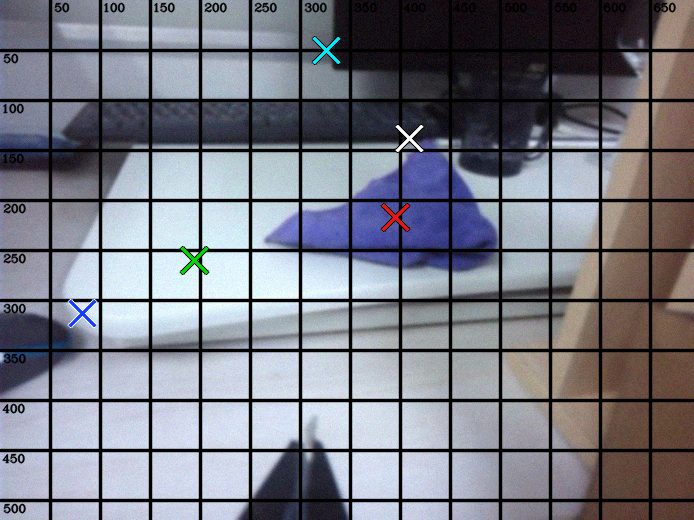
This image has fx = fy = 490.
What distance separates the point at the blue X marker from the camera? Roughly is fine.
302 millimeters.
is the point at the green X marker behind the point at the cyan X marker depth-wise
No.
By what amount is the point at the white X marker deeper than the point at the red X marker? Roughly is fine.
265 millimeters.
